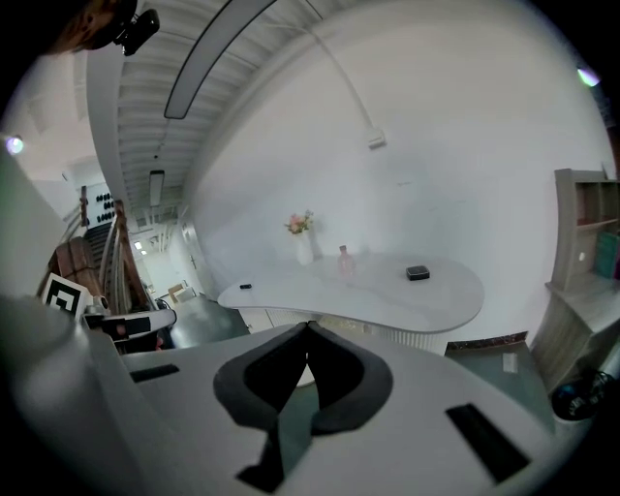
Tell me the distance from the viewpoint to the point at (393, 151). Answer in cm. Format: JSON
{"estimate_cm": 57.4}

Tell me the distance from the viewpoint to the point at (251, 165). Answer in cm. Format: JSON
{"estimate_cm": 108.8}

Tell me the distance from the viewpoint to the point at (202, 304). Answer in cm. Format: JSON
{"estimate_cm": 281.7}

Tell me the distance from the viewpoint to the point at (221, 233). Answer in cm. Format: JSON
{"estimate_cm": 168.1}

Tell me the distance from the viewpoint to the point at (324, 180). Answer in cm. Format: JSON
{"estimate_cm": 81.3}

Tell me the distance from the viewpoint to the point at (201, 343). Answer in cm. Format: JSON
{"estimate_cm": 144.3}

